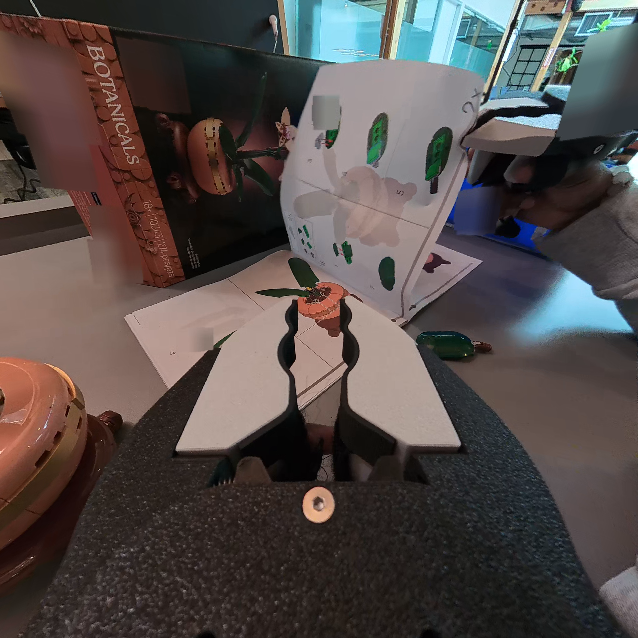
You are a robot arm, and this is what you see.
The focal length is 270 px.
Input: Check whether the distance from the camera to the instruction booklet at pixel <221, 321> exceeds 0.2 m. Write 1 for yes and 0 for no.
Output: 1
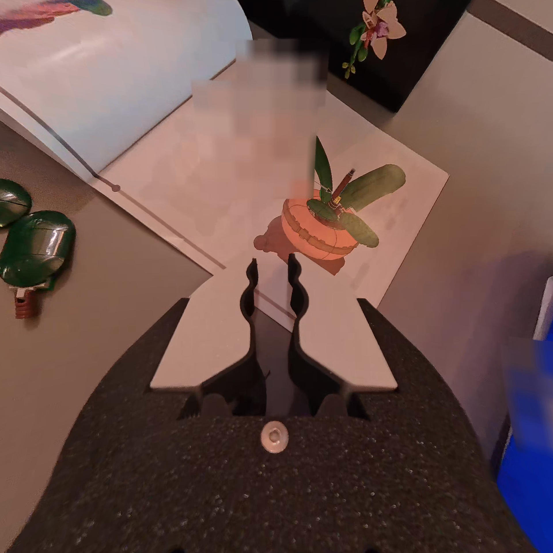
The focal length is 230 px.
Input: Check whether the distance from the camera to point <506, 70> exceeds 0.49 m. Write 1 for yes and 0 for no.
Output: 0
